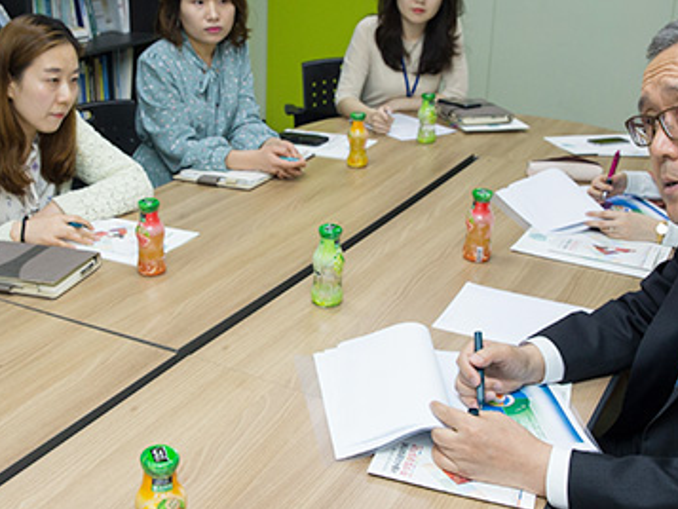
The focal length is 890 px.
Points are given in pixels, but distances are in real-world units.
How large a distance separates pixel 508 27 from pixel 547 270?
11.0 ft

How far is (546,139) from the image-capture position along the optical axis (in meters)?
3.60

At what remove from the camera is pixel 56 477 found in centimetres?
137

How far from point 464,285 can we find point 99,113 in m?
1.59

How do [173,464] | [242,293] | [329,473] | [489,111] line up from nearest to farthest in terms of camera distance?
[173,464] < [329,473] < [242,293] < [489,111]

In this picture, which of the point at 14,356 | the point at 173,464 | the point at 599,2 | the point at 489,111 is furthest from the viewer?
the point at 599,2

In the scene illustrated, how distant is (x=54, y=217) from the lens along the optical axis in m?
2.31

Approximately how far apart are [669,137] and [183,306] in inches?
42.1

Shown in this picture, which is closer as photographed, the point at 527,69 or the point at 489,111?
the point at 489,111

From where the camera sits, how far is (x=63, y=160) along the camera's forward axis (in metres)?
2.58

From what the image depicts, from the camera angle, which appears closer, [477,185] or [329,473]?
[329,473]

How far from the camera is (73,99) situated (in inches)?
95.7

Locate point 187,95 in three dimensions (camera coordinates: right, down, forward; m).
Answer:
(-0.55, -0.57, 3.17)

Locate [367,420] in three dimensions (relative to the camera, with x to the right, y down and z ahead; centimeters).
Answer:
(5, 28, 152)

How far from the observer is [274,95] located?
614cm

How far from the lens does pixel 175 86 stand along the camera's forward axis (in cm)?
312

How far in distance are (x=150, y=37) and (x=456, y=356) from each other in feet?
10.8

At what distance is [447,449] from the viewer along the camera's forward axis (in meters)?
1.42

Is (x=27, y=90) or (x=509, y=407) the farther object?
(x=27, y=90)

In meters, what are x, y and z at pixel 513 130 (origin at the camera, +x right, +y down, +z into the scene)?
(0.71, -0.51, 3.72)

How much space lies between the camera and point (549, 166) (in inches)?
122

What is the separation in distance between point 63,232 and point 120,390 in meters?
0.77

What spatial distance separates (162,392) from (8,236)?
900 mm
